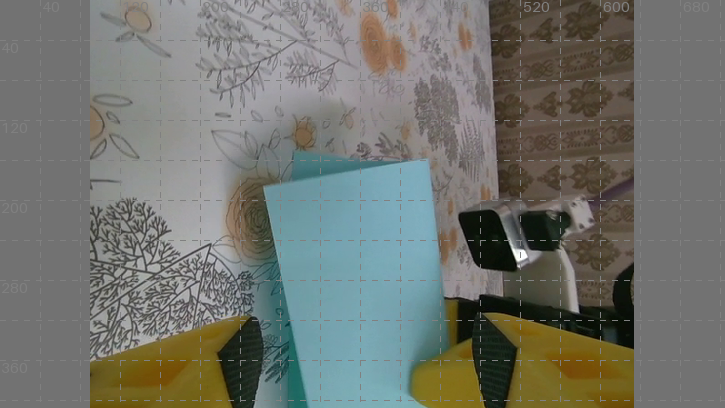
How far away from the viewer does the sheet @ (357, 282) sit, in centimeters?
15.8 cm

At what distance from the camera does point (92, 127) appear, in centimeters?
10.7 cm

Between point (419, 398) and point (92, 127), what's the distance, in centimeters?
17.2 cm

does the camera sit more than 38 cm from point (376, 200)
no

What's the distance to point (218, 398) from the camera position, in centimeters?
6.8 cm

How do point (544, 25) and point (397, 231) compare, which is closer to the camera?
point (397, 231)

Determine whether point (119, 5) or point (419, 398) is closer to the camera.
point (119, 5)

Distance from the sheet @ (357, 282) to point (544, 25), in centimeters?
73.1 cm

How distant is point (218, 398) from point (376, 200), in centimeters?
10.9 cm

